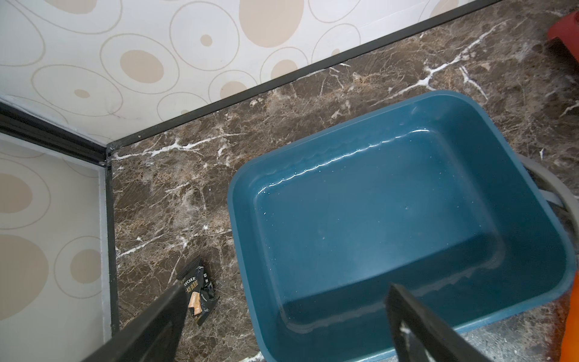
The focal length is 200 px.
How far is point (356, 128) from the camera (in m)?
0.285
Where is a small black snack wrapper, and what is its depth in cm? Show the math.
Position in the image: (202, 298)
Edge pixels: (186, 265), (208, 314)
Apparent span = √((208 - 186)² + (314 - 265)²) = 54 px
Actual span ≈ 7.7 cm
Distance = focal length × actual span / apparent span = 200 × 7.7 / 54 = 28.5 cm
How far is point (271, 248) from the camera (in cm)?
31.5
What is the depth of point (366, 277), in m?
0.287
